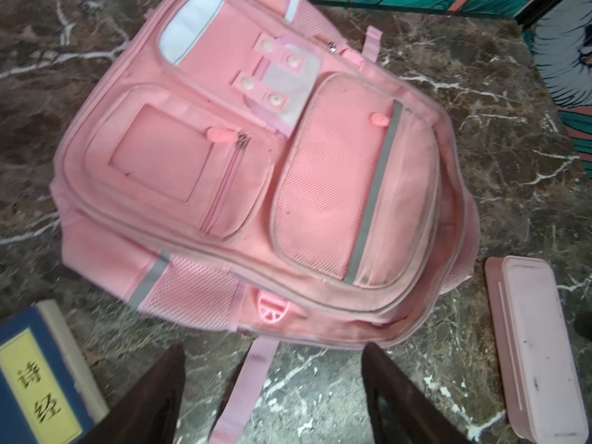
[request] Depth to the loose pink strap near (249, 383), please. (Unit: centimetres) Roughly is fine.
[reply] Around 25 cm.
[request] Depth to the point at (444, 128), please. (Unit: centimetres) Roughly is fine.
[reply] Around 33 cm.
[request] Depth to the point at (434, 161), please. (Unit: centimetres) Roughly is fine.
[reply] Around 31 cm.
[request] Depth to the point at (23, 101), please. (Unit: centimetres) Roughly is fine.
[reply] Around 24 cm.
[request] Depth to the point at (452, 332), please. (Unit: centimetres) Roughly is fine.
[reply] Around 35 cm.
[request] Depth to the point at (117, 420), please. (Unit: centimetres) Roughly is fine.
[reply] Around 6 cm.
